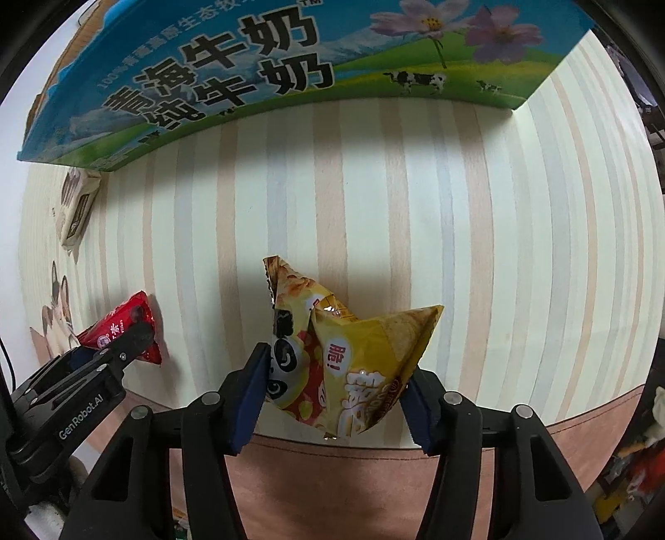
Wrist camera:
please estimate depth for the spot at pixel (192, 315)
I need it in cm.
Its depth is about 14.2 cm.
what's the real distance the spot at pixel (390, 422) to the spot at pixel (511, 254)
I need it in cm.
Around 11.0 cm, point to point.
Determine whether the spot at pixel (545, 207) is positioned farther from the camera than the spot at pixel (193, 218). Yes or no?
No
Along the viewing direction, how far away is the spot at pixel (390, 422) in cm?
12.6 cm from the camera.
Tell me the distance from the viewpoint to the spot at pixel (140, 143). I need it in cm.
It's about 12.0 cm away.
